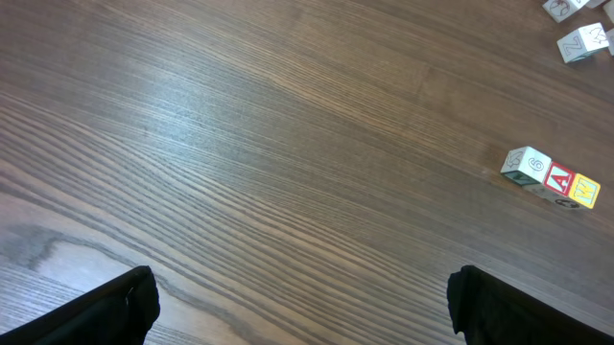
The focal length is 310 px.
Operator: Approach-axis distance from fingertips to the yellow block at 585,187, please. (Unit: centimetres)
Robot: 21.9
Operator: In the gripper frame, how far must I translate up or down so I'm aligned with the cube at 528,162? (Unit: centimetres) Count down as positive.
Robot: 6.1
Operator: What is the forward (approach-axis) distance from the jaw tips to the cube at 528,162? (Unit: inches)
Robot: 9.0
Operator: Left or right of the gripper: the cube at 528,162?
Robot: right
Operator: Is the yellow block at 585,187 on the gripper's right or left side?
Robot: right
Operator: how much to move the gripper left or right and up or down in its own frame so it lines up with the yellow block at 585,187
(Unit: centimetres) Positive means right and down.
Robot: 29.7, 8.6
